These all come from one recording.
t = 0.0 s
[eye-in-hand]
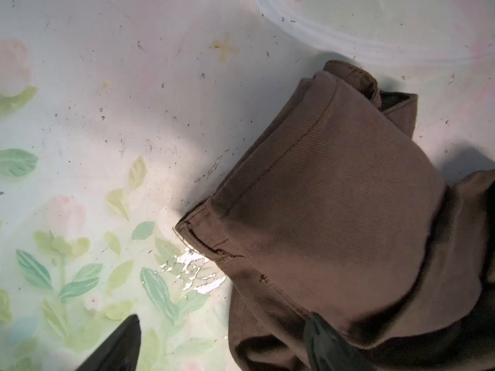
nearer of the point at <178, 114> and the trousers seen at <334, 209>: the trousers seen at <334, 209>
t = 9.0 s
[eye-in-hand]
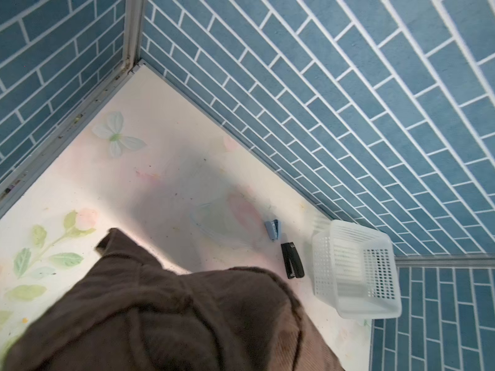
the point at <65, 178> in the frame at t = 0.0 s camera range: 0.180 m
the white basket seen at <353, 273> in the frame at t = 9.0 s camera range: 0.840 m
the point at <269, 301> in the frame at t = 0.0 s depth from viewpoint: 0.199 m
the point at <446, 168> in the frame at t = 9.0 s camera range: 0.570 m
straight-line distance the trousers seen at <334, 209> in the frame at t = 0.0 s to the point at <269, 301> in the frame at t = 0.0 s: 0.108 m
